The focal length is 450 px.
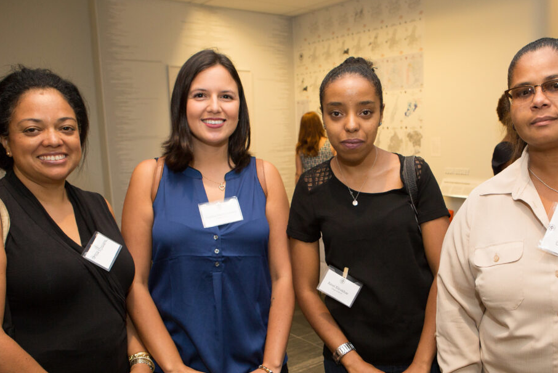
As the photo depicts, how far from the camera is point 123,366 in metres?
1.44

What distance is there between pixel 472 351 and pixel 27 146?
141cm

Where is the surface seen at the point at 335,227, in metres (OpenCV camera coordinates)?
(0.19, 0.14, 1.50)

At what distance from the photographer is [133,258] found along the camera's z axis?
1.52 metres

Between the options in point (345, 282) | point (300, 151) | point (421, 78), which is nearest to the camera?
point (345, 282)

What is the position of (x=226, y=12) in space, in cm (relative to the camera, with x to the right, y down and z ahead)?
(-65, -215, 557)

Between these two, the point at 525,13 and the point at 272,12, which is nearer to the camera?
the point at 525,13

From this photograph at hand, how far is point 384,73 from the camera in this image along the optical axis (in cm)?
507

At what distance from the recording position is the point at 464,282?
1287 mm

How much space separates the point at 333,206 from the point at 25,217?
0.93 m

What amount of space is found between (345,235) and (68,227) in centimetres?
88

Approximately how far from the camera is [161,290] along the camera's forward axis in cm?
153

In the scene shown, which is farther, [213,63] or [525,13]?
[525,13]

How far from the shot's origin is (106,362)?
137 centimetres

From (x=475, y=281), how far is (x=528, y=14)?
341 centimetres

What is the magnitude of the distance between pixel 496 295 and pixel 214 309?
33.9 inches

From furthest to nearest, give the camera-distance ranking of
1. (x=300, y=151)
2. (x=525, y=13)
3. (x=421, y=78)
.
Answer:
(x=300, y=151)
(x=421, y=78)
(x=525, y=13)

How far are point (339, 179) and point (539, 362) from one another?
78 cm

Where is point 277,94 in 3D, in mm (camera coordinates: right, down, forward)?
(-19, -1260, 6151)

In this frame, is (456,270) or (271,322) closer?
(456,270)

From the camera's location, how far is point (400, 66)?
4876 millimetres

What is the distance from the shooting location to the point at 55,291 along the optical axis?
1241 millimetres

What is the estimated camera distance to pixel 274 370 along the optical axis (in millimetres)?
1494
